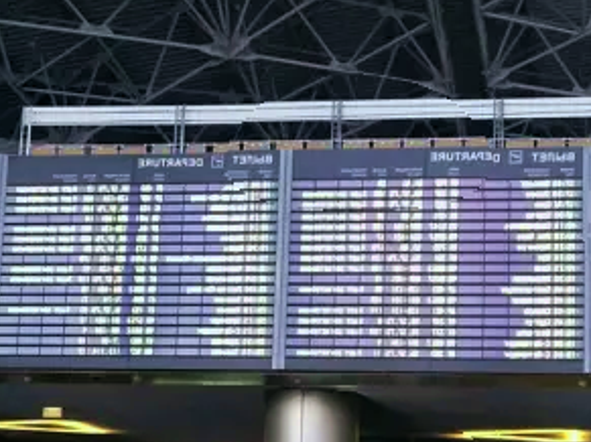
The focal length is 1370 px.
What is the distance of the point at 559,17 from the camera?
31.8m

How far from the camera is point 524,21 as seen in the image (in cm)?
2935

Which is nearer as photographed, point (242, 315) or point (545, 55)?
point (242, 315)

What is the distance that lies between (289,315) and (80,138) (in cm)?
2245

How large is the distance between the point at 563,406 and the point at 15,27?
1950 centimetres

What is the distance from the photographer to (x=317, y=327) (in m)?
14.6

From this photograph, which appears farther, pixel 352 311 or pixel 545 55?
pixel 545 55

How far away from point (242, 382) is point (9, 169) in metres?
3.56

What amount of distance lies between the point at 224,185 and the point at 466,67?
2129cm

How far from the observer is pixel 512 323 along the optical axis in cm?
1421

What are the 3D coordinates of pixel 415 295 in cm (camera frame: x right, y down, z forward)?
(127, 78, 1448)

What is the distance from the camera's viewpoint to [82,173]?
15464 millimetres

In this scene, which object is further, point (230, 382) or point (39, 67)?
point (39, 67)

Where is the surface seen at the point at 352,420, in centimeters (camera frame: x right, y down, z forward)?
(70, 247, 1683)

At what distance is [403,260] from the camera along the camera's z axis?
14569 millimetres

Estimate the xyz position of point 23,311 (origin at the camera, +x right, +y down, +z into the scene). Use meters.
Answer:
(-2.98, 1.00, 15.21)

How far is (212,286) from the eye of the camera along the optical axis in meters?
14.9

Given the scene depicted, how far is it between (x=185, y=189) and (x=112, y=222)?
0.89 m

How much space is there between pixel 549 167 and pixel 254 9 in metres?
18.8

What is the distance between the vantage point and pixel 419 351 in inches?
565

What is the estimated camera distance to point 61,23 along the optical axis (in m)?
32.0
